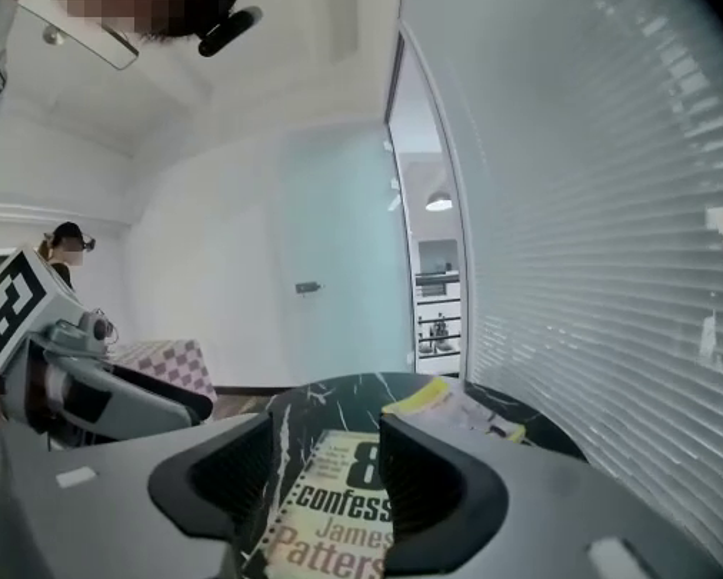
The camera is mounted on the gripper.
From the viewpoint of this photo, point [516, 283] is 0.55 m away.
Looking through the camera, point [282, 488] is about 0.27 m away.
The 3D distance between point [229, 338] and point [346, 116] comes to 2.30 m.
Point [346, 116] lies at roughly 1.69 m from the camera.
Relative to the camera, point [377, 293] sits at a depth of 1.76 m.
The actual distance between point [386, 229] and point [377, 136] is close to 0.85 m.
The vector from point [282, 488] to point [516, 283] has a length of 0.73 m.
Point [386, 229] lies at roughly 1.74 m from the camera.
